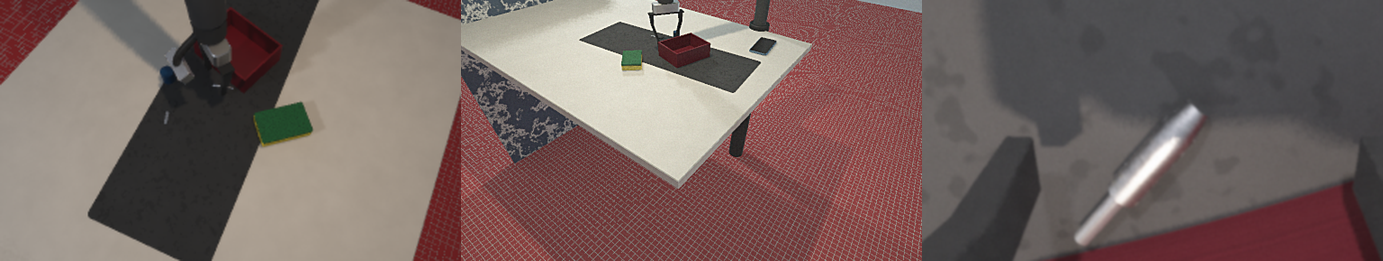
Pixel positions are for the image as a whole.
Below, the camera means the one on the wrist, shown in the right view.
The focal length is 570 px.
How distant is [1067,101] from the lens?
0.399 ft

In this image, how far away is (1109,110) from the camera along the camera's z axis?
0.399 feet

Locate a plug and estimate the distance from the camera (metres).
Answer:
(1147, 165), 0.119 metres

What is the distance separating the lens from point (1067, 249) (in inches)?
5.62

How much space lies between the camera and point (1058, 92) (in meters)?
0.120

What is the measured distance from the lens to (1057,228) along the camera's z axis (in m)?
0.139

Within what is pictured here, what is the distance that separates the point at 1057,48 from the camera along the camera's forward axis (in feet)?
0.379
